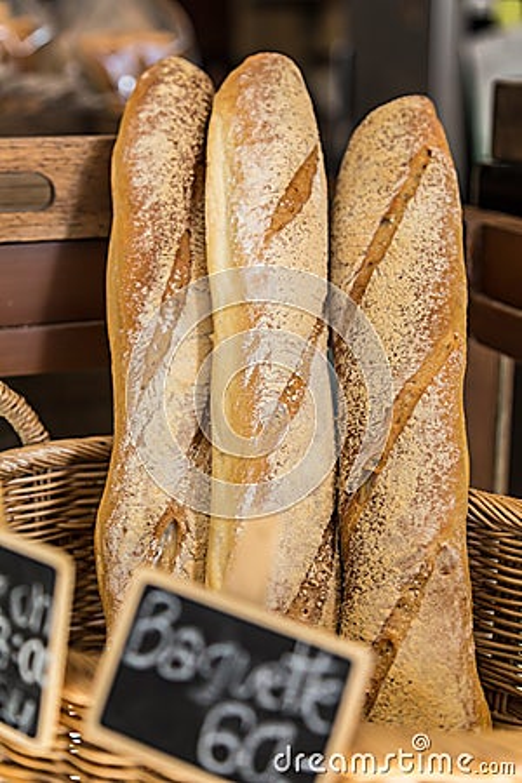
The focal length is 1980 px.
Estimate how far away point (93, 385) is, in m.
1.442
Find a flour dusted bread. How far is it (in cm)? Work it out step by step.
Pixel: (421, 425)
Edges: (395, 101), (421, 728)
Size in pixels = sqrt((421 - 395)^2 + (728 - 101)^2) = 628 px
Actual size: about 37.0 cm
Depth = focal length * actual size / size in pixels = 1980 * 37.0 / 628 = 116.7 cm
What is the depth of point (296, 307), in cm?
117.9
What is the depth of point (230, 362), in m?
1.168
